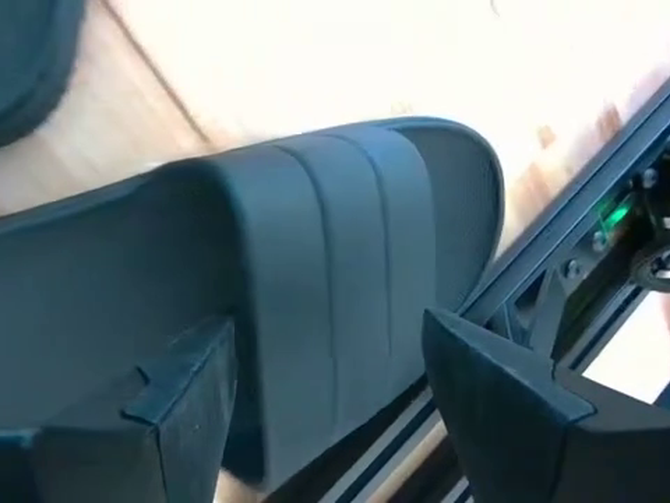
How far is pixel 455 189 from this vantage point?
0.19 meters

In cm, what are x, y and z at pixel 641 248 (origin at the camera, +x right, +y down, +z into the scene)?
(15.7, -0.2, 24.4)

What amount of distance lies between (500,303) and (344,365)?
9.7 cm

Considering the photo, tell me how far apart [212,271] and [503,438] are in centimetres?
9.1

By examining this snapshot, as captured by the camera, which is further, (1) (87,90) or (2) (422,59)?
(2) (422,59)

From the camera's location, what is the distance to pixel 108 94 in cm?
12.7

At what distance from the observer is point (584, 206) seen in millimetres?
219

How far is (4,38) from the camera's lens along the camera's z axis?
0.359ft

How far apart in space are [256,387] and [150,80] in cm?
9.4

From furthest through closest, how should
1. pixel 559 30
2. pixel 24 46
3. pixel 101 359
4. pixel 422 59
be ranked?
pixel 559 30 → pixel 422 59 → pixel 101 359 → pixel 24 46

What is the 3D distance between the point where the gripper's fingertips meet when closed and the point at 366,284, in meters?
0.02

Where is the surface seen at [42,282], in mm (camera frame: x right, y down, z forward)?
(-84, 9, 124)

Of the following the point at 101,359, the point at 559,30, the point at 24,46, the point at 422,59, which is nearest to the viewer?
the point at 24,46

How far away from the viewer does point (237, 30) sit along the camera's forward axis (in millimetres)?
141

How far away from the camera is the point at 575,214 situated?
0.716 ft

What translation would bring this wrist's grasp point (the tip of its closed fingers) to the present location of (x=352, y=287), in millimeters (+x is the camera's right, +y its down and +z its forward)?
(3, -8, 18)

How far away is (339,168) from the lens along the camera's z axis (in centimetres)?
12.1

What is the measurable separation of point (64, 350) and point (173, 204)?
5.5 cm

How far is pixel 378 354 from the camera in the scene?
0.467 feet

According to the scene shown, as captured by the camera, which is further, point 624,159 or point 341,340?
point 624,159

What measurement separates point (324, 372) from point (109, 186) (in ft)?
0.27

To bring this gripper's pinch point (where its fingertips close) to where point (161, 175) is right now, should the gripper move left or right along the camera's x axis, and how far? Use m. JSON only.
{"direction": "left", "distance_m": 0.051}

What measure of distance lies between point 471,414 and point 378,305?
0.178 ft

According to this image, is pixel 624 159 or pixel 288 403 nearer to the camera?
pixel 288 403

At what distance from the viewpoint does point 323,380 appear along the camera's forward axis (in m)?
0.13

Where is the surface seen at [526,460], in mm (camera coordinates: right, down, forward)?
(29, 32, 71)

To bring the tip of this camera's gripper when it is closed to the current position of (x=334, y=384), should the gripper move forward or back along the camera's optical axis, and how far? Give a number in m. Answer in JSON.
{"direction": "forward", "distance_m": 0.023}
